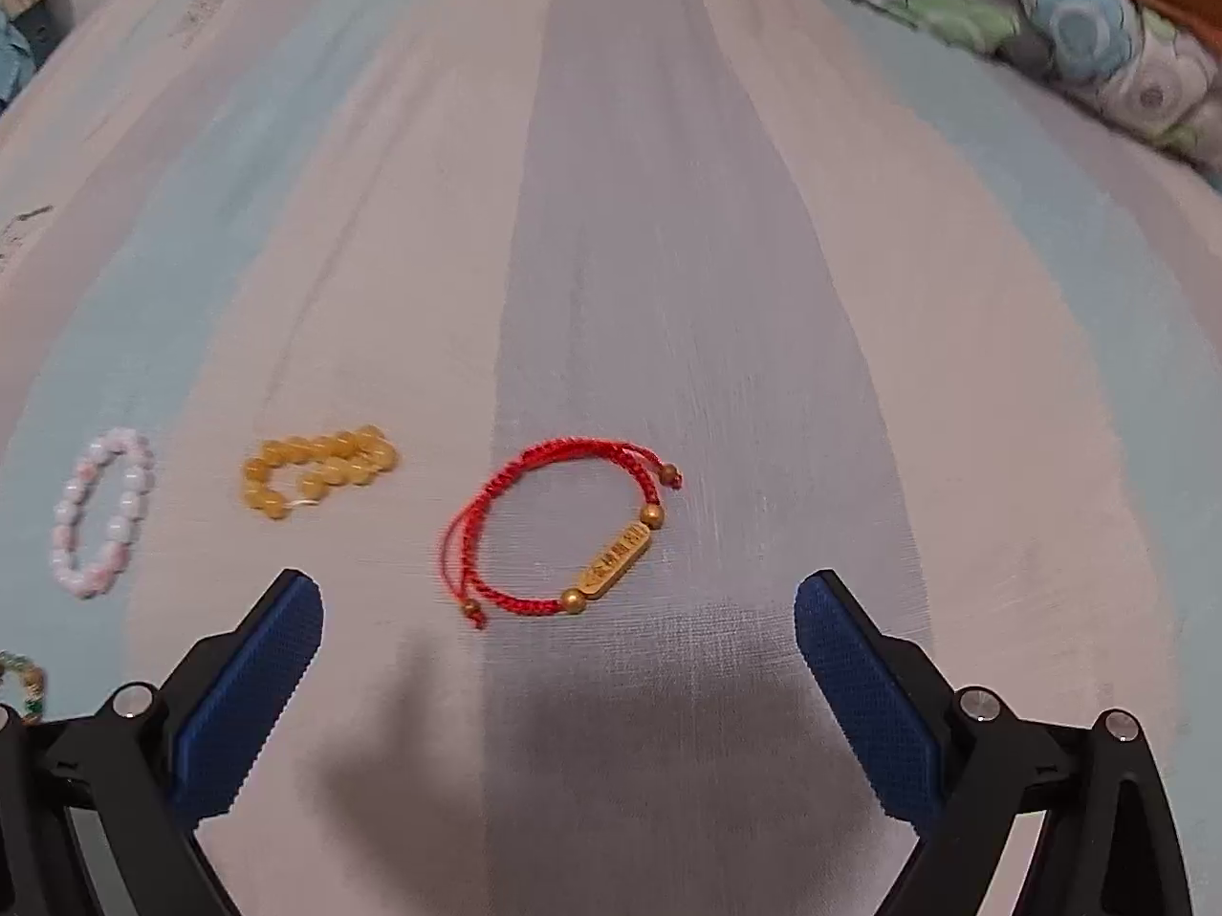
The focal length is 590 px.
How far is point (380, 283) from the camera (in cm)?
25.6
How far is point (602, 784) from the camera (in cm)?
14.7
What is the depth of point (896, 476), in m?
0.189
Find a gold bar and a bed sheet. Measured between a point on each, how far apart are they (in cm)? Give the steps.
Gold bar: pixel (631, 545), depth ~ 18.0 cm
Bed sheet: pixel (482, 174), depth ~ 29.7 cm
Difference in the image plane ~ 18.2 cm
Depth difference = 29.7 - 18.0 = 11.7 cm
Total distance = sqrt(difference in the image plane**2 + depth difference**2) = sqrt(18.2**2 + 11.7**2) = 21.6 cm
